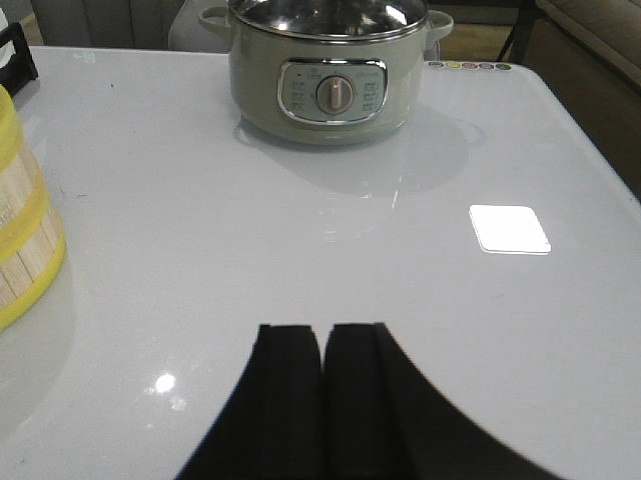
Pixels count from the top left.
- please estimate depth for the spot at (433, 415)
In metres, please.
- Roughly 0.081m.
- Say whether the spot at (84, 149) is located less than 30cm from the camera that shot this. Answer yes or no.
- no
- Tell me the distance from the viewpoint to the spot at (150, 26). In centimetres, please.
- Roughly 135.9cm from the viewpoint.
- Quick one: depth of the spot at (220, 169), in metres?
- 0.569m, roughly.
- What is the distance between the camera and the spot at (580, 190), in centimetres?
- Around 57.1cm.
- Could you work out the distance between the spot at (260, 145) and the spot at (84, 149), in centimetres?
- 20.7cm or so.
